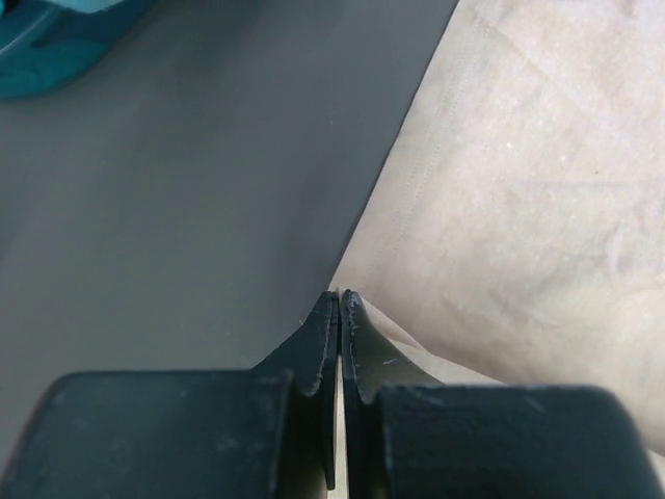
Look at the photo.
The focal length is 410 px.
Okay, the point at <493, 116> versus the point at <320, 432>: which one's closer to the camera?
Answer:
The point at <320, 432>
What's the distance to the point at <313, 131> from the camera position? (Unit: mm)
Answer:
202 mm
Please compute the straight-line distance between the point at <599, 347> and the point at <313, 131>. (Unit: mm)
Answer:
180 mm
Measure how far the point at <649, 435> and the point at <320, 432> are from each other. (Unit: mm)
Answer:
228 mm
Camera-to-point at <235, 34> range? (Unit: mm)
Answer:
203 mm
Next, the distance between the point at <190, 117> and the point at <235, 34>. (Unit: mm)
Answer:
48 mm
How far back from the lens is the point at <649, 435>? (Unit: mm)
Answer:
201 mm
